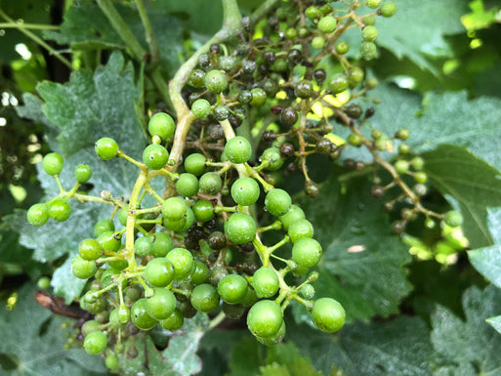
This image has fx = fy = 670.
Q1. Depth reading at the blurred leaf near (356, 252)?
A1. 32.3 cm

Q2. How far back from the lens is the grape cluster near (235, 179)?
A2. 22.7 cm

Q3. Measure how far the grape cluster near (235, 179) and the unripe green grape near (265, 318) are from each other.
A3. 5.4 cm

